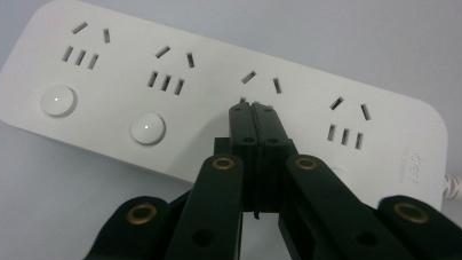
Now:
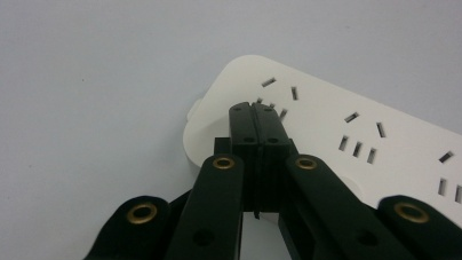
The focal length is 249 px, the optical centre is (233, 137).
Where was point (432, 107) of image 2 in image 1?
[278, 28]
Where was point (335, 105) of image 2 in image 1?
[148, 42]
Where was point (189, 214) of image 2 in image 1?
on the gripper
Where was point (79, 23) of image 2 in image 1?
out of view
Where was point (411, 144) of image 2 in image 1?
[218, 70]
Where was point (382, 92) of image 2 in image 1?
[231, 20]
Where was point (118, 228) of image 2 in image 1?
on the gripper
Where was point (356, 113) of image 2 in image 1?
[169, 47]
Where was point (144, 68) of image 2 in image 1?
out of view
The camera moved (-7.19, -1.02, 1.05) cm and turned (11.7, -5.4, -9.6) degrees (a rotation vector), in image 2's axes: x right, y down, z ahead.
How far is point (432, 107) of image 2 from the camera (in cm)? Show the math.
Same point in image 1: (278, 28)
Lens distortion: small
Without the rotation = (278, 28) rotated by (-11.7, 5.4, 9.6) degrees = (312, 93)
Disparity in x = 312 - 432 = -120 px
Pixels from centre = 312 - 233 = 79 px
Depth = (focal length · move right - pixels from centre · move ahead) / disparity = (249 · (-7.19) - 79 · 1.05) / (-120) = (-1790.31 - 82.95) / (-120) = -1873.26 / (-120) = 15.6 cm
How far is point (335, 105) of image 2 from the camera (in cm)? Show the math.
Same point in image 1: (148, 42)
Lens distortion: small
Without the rotation = (148, 42) rotated by (-11.7, 5.4, 9.6) degrees = (189, 88)
Disparity in x = 189 - 335 = -146 px
Pixels from centre = 189 - 233 = -44 px
Depth = (focal length · move right - pixels from centre · move ahead) / disparity = (249 · (-7.19) - (-44) · 1.05) / (-146) = (-1790.31 - (-46.2)) / (-146) = -1744.11 / (-146) = 11.9 cm
